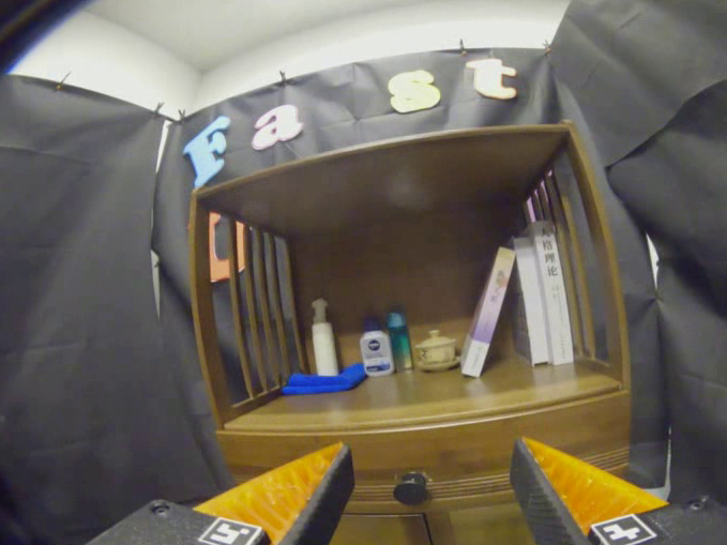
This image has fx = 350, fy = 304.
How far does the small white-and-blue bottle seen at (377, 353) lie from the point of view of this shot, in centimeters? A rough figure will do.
69
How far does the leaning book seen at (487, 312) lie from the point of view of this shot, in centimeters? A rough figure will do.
53
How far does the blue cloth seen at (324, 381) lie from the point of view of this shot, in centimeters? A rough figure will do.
59
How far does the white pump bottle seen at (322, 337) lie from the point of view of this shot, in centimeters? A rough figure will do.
72
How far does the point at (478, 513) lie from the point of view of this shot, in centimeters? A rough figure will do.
30
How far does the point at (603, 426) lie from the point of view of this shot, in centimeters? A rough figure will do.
29
